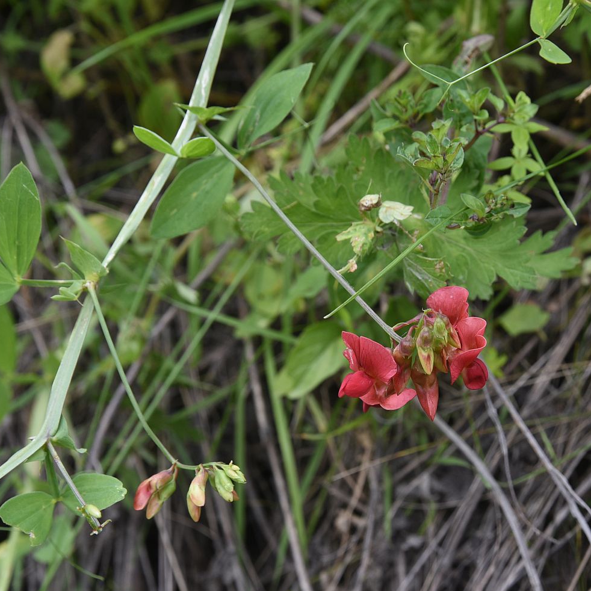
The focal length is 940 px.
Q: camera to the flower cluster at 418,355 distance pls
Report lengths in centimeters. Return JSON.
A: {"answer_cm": 25.9}
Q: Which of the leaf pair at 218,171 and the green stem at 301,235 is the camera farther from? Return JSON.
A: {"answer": "leaf pair"}
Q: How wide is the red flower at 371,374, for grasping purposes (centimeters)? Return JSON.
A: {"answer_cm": 1.9}
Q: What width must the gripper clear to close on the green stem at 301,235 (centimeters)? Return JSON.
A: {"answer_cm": 0.2}
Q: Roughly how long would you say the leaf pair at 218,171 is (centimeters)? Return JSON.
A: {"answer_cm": 7.9}
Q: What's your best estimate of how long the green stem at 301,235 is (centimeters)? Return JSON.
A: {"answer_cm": 8.7}
